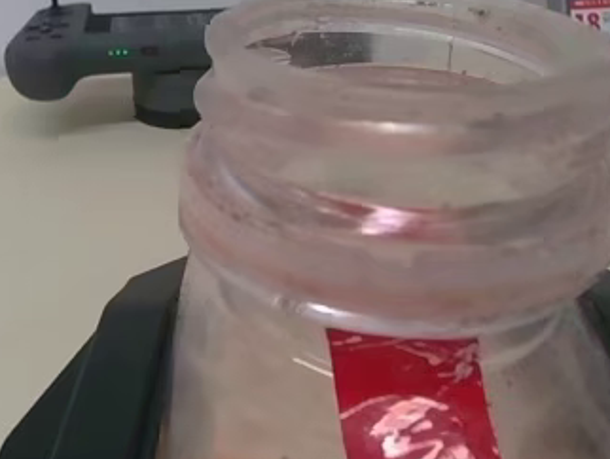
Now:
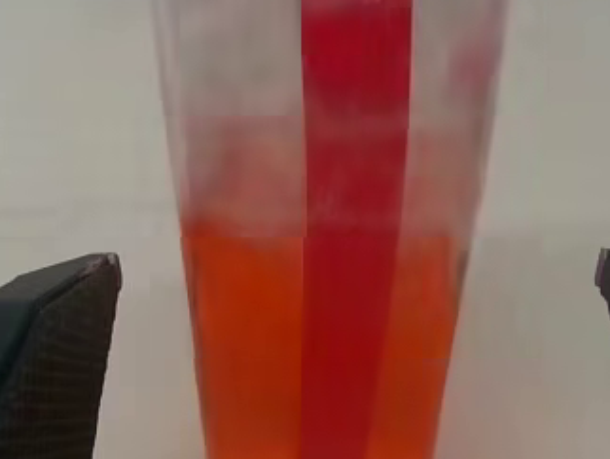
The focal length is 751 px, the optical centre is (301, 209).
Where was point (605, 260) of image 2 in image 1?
on the gripper
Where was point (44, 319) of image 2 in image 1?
on the gripper
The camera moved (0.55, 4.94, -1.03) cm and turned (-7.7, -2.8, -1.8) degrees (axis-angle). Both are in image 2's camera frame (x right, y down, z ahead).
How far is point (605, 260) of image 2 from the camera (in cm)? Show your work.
In image 1: it moves with the camera, so can't triangulate
Depth by eye ≈ 10.2 cm
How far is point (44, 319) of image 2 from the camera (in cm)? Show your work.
In image 1: it moves with the camera, so can't triangulate
Depth by eye ≈ 7.6 cm
